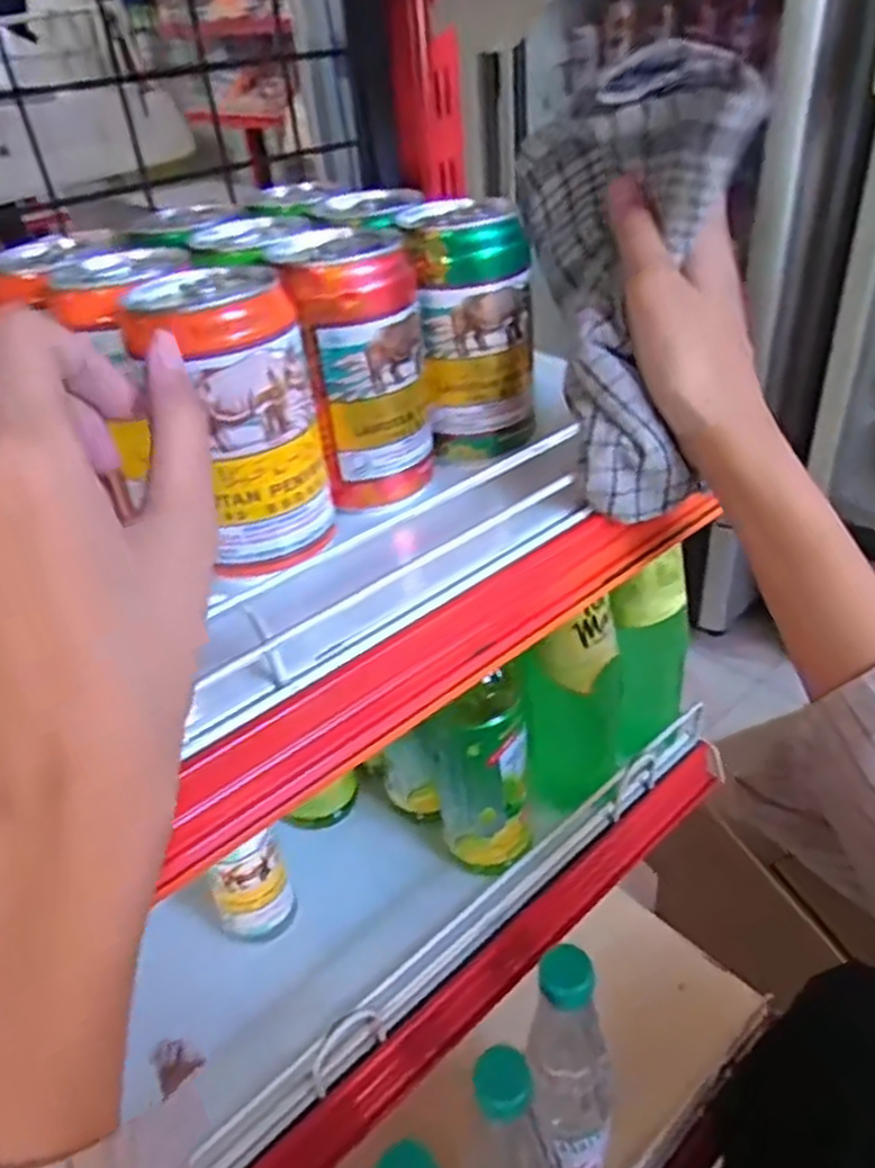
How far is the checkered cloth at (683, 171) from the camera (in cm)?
36.0
